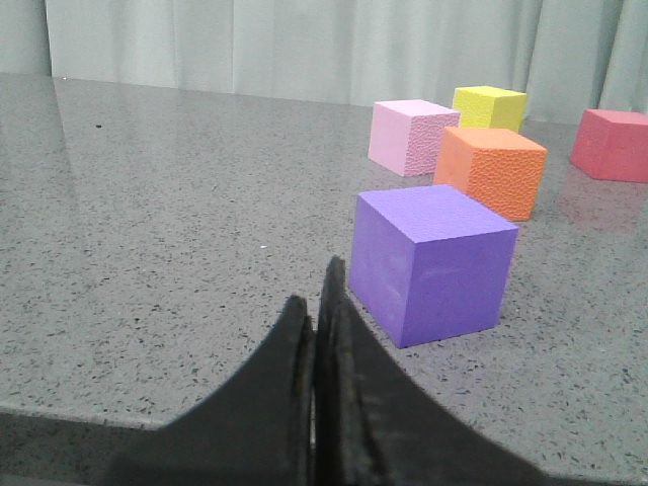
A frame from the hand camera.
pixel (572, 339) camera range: 0.263 metres
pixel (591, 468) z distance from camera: 0.189 metres
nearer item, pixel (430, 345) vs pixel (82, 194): pixel (430, 345)
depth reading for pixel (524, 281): 0.313 metres
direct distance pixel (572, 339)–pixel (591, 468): 0.085 metres
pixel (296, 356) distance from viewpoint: 0.092 metres
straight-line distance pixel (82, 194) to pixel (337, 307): 0.339 metres
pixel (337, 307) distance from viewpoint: 0.110 metres
